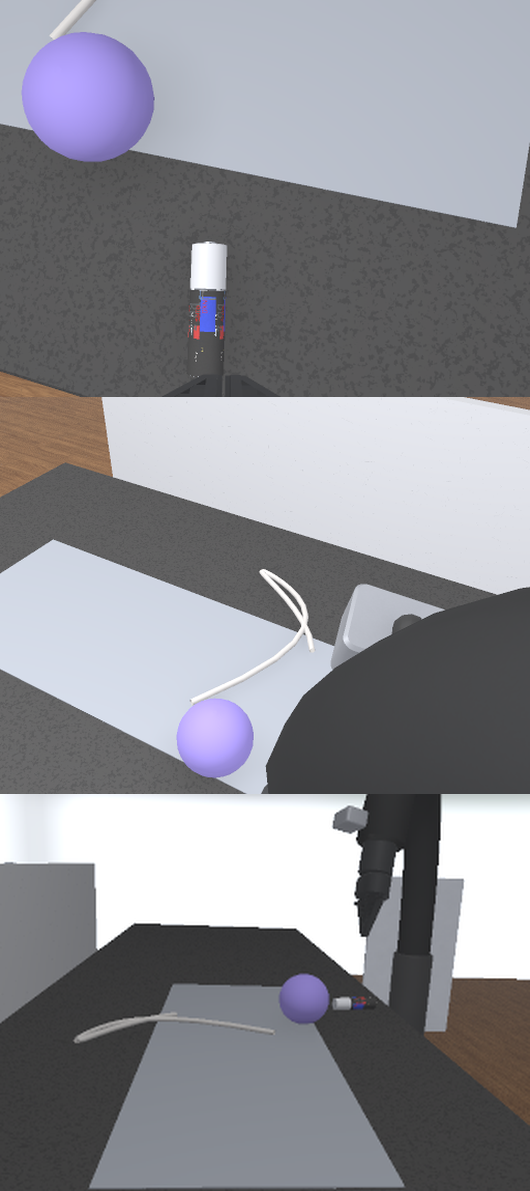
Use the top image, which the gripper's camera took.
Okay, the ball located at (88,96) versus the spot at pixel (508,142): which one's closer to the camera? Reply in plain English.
Comparing how far the ball located at (88,96) and the spot at pixel (508,142) are from the camera, the nearer is the ball located at (88,96).
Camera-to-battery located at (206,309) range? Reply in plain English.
The camera is separated from the battery located at (206,309) by 9.6 inches.
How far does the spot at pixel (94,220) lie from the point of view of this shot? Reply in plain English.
The spot at pixel (94,220) has a depth from the camera of 11.0 inches.
